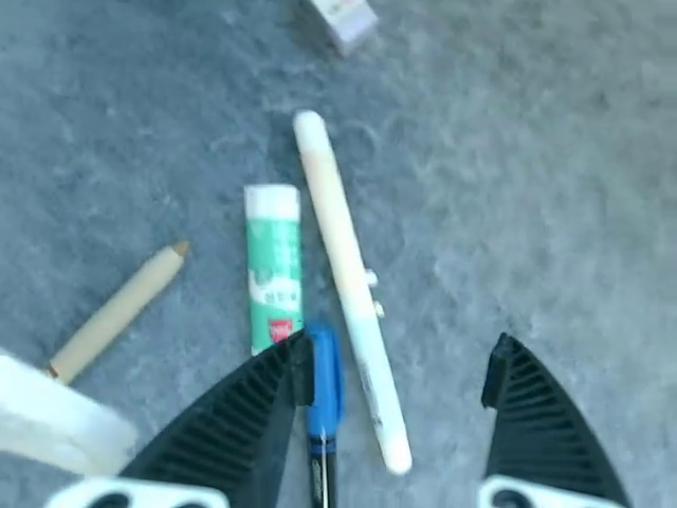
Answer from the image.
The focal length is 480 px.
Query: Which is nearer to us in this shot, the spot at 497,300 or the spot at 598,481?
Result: The spot at 598,481.
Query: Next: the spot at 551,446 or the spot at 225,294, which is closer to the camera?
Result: The spot at 551,446.
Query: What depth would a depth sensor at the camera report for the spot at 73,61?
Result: ~18.3 cm.
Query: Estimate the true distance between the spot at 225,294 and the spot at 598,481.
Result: ~14.5 cm.
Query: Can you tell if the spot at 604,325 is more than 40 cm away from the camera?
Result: No.
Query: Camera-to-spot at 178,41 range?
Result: ~18.5 cm.
